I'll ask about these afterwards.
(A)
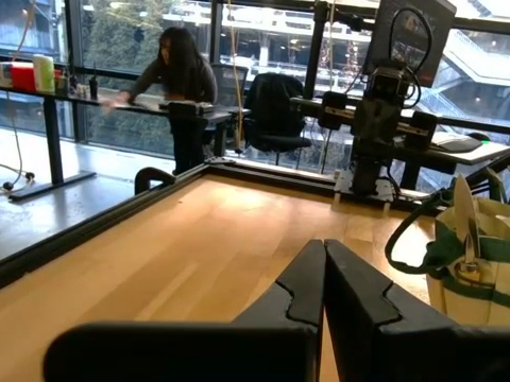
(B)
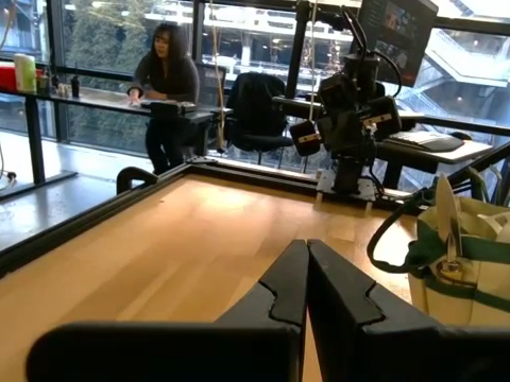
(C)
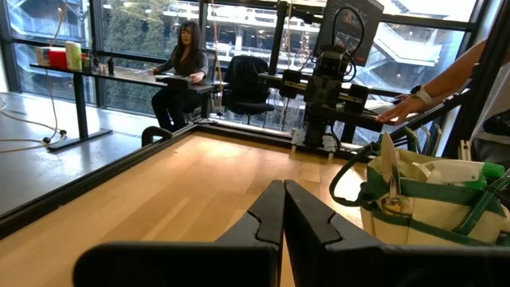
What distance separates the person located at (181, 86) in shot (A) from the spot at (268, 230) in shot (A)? The spot at (268, 230) in shot (A) lies at a distance from the person located at (181, 86) in shot (A) of about 2.01 m.
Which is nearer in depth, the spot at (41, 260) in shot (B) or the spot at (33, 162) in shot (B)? Depth-wise, of the spot at (41, 260) in shot (B) and the spot at (33, 162) in shot (B), the nearer is the spot at (41, 260) in shot (B).
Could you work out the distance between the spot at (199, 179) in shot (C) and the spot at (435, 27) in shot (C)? The Euclidean distance from the spot at (199, 179) in shot (C) to the spot at (435, 27) in shot (C) measures 3.78 m.
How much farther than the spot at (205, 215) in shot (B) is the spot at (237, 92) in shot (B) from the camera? From the camera, the spot at (237, 92) in shot (B) is more distant than the spot at (205, 215) in shot (B) by 2.27 m.
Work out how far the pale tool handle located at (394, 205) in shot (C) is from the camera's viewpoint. Looking through the camera, the pale tool handle located at (394, 205) in shot (C) is about 0.31 m away.
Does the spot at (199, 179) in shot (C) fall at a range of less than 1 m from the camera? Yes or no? yes
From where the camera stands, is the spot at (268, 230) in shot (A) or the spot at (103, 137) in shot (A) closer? In the comparison between the spot at (268, 230) in shot (A) and the spot at (103, 137) in shot (A), the closer to the camera is the spot at (268, 230) in shot (A).
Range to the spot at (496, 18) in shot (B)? From where the picture was taken, the spot at (496, 18) in shot (B) is about 3.01 m away.
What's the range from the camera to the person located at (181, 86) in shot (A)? The camera depth at the person located at (181, 86) in shot (A) is 2.37 m.
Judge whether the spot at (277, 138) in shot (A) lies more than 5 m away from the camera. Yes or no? no
